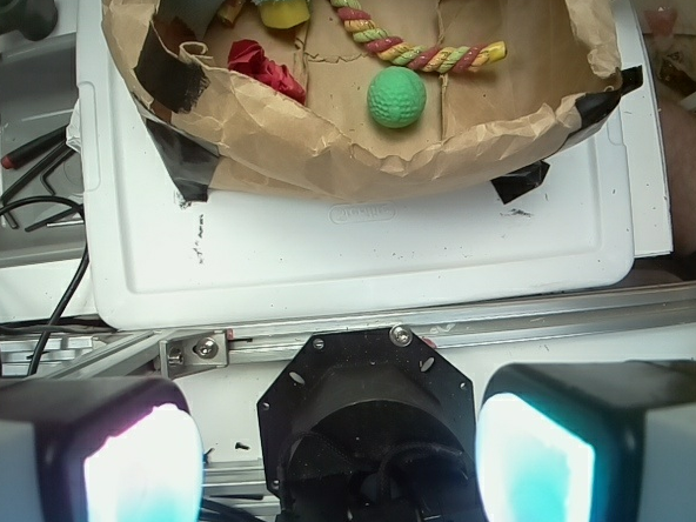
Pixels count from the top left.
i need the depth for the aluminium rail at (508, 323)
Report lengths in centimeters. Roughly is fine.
around 28 cm

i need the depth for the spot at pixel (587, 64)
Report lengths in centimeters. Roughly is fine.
around 19 cm

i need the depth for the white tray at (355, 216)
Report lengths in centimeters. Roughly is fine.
around 28 cm

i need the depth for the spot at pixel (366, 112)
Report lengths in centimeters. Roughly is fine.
around 29 cm

